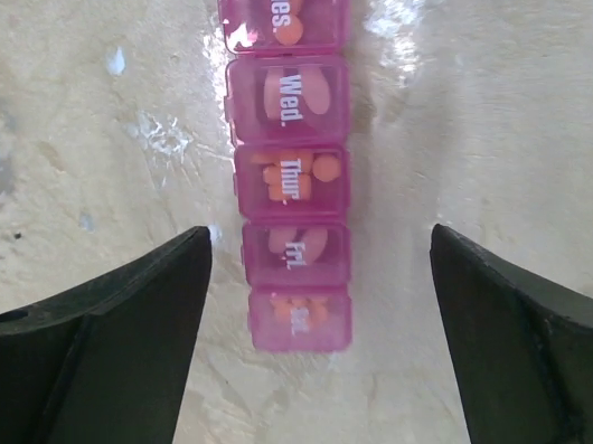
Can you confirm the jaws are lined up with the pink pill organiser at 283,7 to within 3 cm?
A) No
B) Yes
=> A)
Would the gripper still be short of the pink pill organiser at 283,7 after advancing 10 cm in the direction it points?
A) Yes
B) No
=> B)
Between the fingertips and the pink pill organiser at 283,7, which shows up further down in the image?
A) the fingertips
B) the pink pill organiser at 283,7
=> A)
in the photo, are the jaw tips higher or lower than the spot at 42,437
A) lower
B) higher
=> B)
